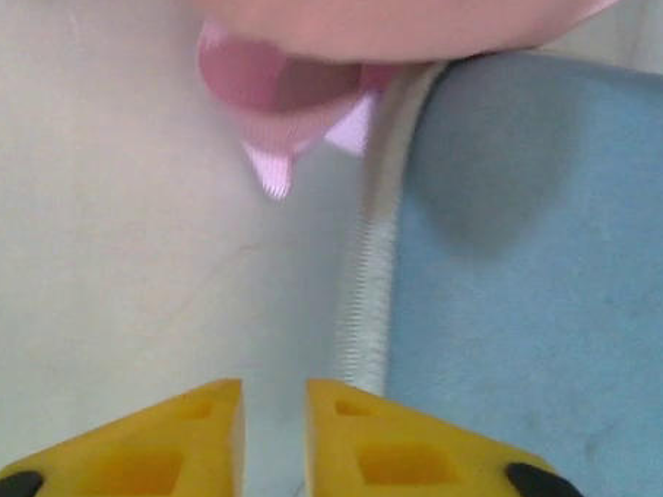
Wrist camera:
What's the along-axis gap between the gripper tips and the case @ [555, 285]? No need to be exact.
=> 0.03 metres
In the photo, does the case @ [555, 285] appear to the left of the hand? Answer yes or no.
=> no
